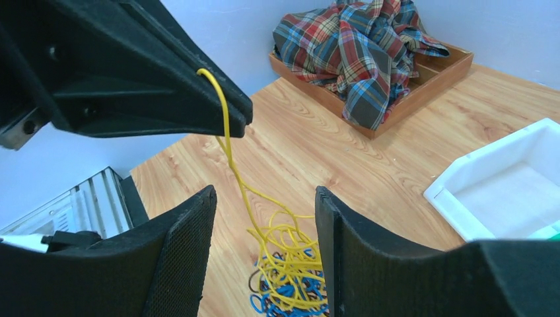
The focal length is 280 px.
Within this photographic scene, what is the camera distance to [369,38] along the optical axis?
511mm

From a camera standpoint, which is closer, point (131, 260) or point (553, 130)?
point (131, 260)

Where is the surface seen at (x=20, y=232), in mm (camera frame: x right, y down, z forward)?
(-512, 150, 561)

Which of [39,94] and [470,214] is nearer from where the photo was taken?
[39,94]

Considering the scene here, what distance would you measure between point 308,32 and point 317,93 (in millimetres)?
122

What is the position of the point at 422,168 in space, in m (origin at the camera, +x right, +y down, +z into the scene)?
(0.235, 0.018, 0.457)

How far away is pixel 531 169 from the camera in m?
0.413

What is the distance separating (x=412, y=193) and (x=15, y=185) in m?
0.725

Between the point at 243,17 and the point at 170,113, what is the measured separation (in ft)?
1.836

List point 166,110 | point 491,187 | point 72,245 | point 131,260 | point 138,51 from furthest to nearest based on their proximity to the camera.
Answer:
point 491,187, point 72,245, point 166,110, point 138,51, point 131,260

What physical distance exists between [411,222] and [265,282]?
0.740 feet

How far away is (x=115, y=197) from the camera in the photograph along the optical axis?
56.8 centimetres

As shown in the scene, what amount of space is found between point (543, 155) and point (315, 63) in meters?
0.372

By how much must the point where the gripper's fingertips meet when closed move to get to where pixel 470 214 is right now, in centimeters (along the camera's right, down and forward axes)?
(24.6, 5.2, 20.0)

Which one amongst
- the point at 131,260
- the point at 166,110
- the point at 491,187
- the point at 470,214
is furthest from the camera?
the point at 491,187

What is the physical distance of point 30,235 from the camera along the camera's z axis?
1.041ft

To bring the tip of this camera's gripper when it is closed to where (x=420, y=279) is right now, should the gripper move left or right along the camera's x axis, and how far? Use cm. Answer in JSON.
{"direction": "right", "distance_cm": 3.0}

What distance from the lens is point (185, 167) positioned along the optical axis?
1.900 ft

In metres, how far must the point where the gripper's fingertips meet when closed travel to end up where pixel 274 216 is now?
0.320

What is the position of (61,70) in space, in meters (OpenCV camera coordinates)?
(-0.087, -0.035, 0.113)

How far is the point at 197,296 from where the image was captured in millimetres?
113

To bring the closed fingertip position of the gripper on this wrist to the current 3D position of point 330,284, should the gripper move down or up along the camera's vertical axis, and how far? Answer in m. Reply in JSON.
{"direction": "down", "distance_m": 0.029}

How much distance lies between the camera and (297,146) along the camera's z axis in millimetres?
549

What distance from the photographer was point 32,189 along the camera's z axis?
568 millimetres

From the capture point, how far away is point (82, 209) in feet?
1.858

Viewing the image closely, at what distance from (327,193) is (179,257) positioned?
6.9 centimetres

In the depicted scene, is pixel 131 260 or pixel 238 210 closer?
pixel 131 260
